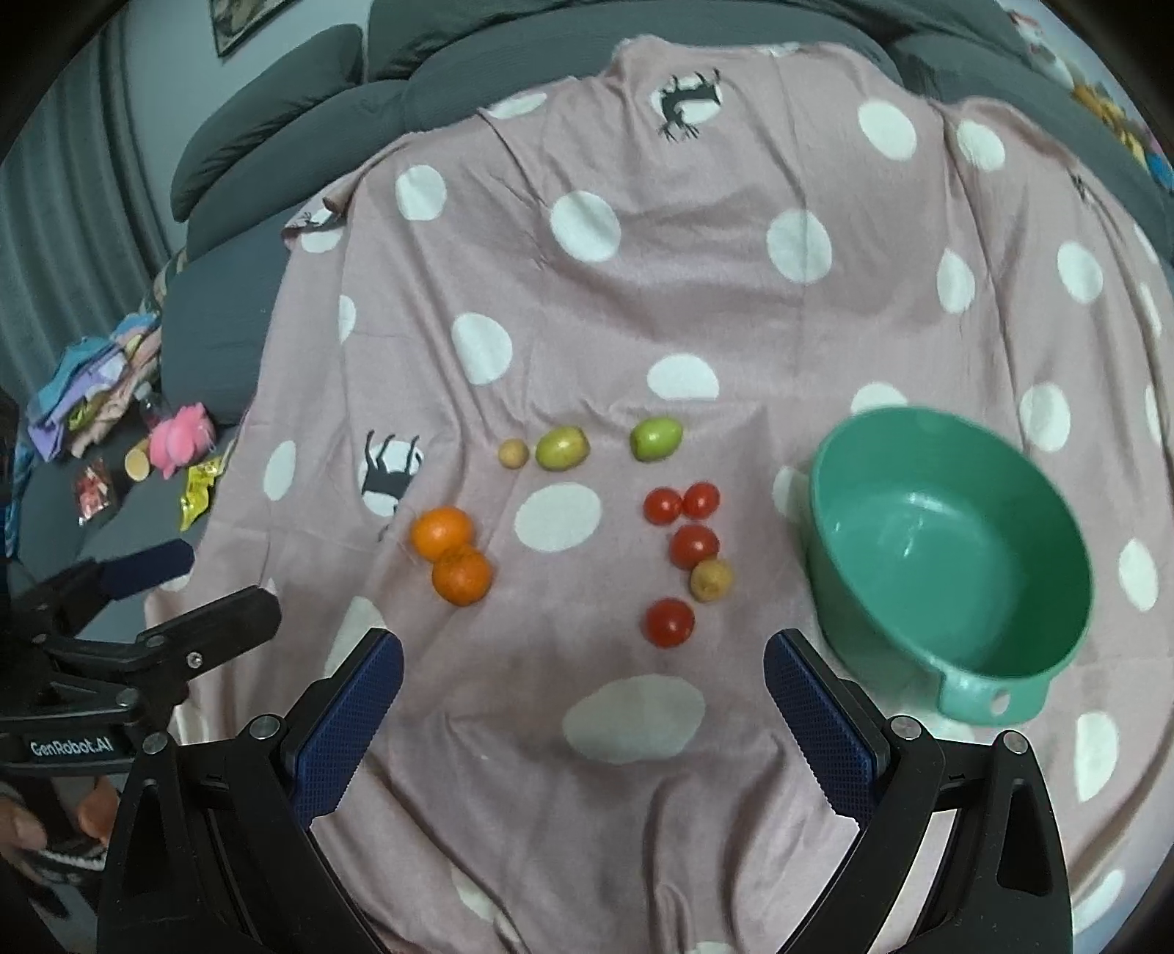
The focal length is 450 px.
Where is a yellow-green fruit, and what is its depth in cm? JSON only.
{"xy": [564, 448], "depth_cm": 37.2}
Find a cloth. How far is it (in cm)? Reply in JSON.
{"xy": [756, 246], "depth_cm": 34.3}
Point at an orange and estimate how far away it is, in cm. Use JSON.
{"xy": [446, 528], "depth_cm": 31.6}
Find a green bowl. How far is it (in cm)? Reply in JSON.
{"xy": [947, 561], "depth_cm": 24.6}
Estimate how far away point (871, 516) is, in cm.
28.1
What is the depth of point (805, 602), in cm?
22.0
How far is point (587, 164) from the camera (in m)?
0.333
